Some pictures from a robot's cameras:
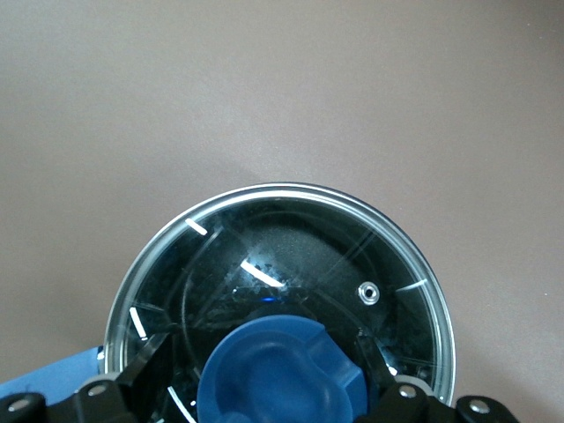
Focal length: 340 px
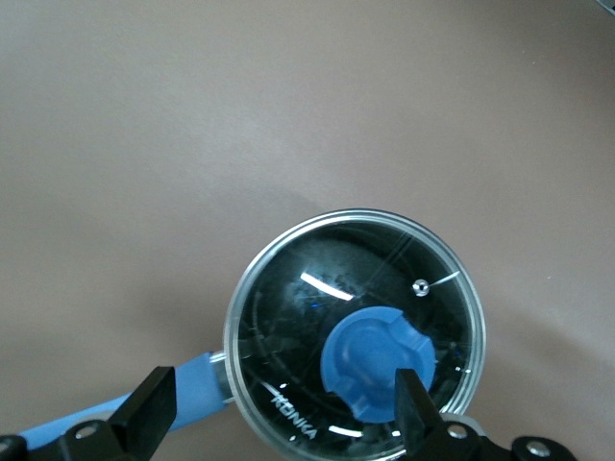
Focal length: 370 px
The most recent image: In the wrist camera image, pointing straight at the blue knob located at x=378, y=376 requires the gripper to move down.
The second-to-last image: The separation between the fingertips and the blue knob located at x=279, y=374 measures 4.2 centimetres.
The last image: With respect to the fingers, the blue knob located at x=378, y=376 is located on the right.
